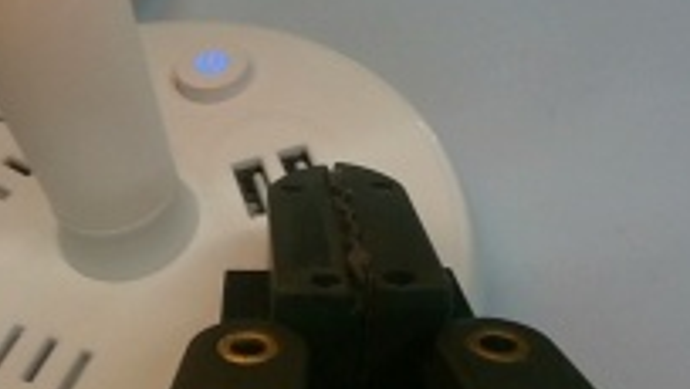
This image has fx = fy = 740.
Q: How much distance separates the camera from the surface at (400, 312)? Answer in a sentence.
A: The surface at (400, 312) sits 8.0 cm from the camera.
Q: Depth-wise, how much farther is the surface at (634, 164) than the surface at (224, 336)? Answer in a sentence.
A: Relative to the surface at (224, 336), the surface at (634, 164) is further back by 9.8 cm.
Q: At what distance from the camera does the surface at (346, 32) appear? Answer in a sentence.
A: From the lens, the surface at (346, 32) is about 20.4 cm away.
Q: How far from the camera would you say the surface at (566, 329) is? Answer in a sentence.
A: The surface at (566, 329) lies at roughly 14.6 cm from the camera.
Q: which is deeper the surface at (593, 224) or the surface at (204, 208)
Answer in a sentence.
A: Comparing how far the surface at (593, 224) and the surface at (204, 208) are from the camera, the farther is the surface at (593, 224).
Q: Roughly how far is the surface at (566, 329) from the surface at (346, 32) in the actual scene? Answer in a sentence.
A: The surface at (566, 329) and the surface at (346, 32) sit about 10.1 cm from each other.
